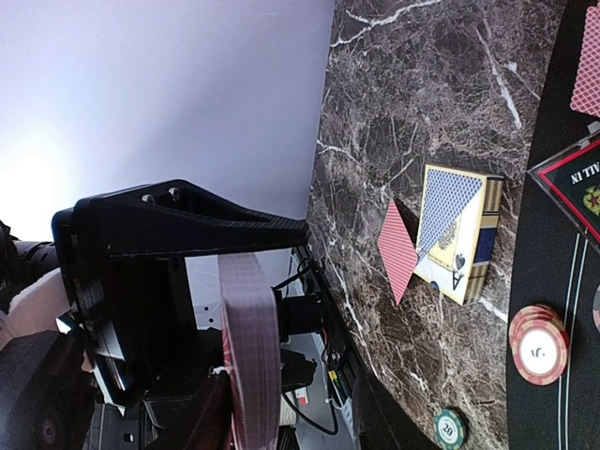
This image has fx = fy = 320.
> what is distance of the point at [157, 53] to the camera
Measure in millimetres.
433
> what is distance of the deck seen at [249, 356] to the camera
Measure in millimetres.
78
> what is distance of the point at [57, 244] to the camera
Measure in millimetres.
107
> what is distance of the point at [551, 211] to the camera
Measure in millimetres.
141
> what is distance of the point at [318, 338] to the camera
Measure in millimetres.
526
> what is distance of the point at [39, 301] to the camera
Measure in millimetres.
95
